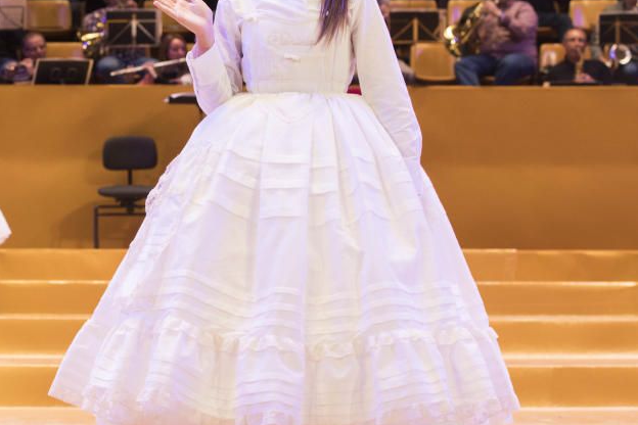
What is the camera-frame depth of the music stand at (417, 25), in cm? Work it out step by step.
Edge pixels: (388, 27), (442, 27)
True span across the line of sight ≈ 38.8 cm
Apparent span = 442 - 388 = 54 px
Focal length ≈ 1390 px
Distance from the camera = focal length × true span / apparent span = 1390 × 38.8 / 54 = 998.7 cm
